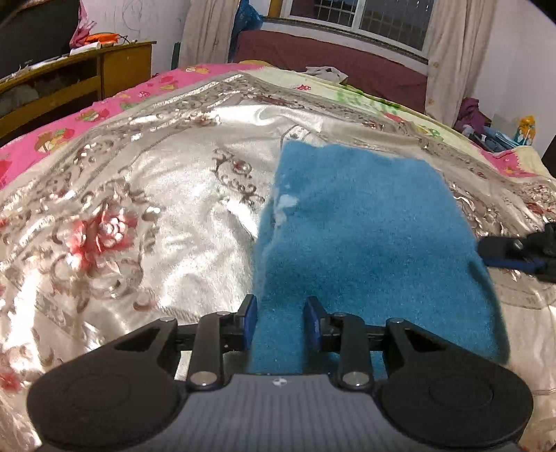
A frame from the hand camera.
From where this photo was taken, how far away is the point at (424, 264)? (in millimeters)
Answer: roughly 159 mm
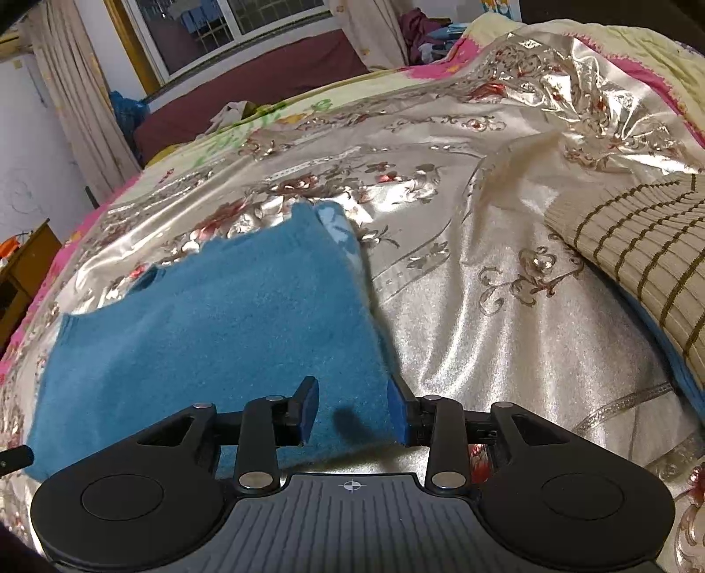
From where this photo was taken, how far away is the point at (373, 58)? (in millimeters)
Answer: roughly 1483 mm
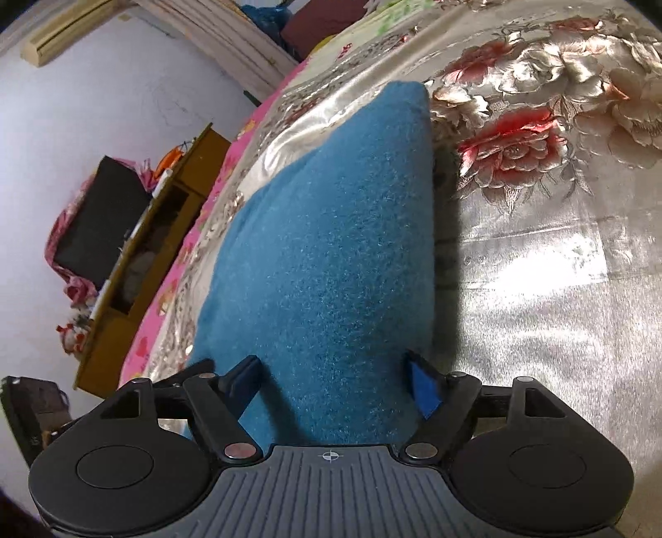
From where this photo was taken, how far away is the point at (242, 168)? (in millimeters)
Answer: roughly 694 mm
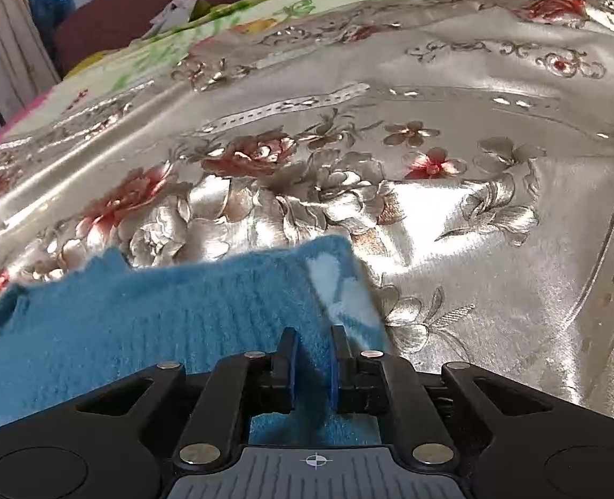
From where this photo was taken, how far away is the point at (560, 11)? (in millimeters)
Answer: roughly 352 mm
